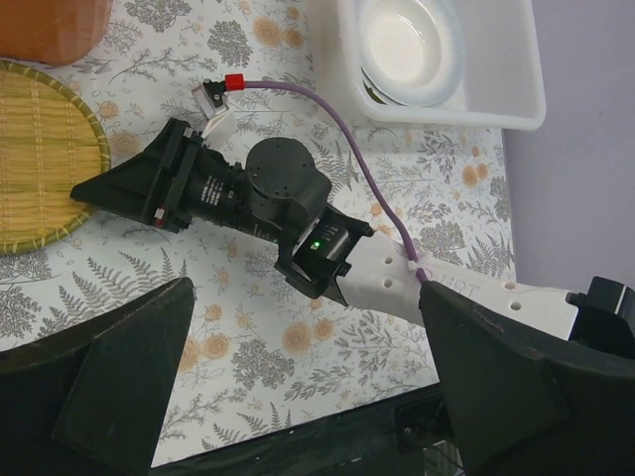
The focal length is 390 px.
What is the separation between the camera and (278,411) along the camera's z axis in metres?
0.484

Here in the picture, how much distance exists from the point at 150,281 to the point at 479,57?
65.6cm

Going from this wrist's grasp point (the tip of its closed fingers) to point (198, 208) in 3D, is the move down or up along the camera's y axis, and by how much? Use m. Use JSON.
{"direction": "up", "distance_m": 0.049}

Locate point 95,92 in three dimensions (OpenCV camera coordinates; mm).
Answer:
(-229, -159, 412)

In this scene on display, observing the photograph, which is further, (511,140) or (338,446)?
(511,140)

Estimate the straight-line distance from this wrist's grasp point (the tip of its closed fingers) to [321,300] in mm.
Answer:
385

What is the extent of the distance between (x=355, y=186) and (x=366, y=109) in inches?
6.09

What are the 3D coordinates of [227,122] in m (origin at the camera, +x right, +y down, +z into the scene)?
(-0.086, -0.124, 0.405)

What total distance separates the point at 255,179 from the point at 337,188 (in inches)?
10.64

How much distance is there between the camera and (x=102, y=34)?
38.8 cm

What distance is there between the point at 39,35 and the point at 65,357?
372 mm

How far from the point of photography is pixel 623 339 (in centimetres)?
26.3

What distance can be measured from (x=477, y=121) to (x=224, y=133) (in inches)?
13.82

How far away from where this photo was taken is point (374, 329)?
570mm

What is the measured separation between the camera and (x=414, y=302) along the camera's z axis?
31.6cm

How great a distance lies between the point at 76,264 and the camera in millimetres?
390

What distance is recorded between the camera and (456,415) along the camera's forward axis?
0.373ft

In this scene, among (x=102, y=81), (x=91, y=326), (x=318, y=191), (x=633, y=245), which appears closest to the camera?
(x=91, y=326)

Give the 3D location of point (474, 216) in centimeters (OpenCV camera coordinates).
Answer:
(30.0, -4.5, 70.5)

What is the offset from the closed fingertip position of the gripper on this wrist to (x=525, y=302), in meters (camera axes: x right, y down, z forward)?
(0.154, 0.025, 0.124)

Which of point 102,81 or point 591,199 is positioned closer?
point 102,81

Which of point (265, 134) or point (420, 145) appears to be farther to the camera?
point (420, 145)

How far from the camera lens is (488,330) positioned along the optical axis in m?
0.094

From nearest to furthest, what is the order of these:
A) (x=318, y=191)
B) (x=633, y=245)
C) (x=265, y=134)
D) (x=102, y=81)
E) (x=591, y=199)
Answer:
1. (x=318, y=191)
2. (x=102, y=81)
3. (x=265, y=134)
4. (x=633, y=245)
5. (x=591, y=199)

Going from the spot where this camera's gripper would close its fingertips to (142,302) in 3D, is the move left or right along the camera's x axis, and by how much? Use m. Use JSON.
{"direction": "left", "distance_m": 0.047}

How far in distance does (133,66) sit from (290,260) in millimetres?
288

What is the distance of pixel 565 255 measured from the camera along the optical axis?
2.369 ft
